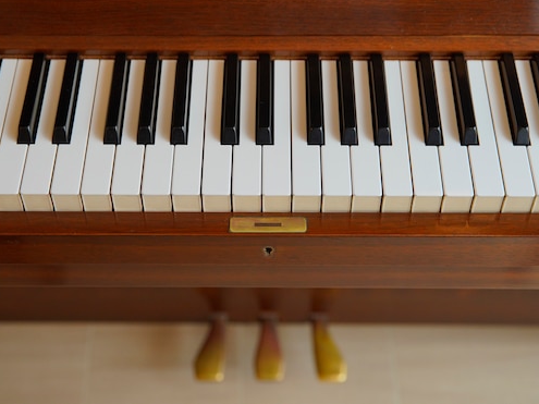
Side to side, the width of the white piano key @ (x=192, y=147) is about 2 centimetres.
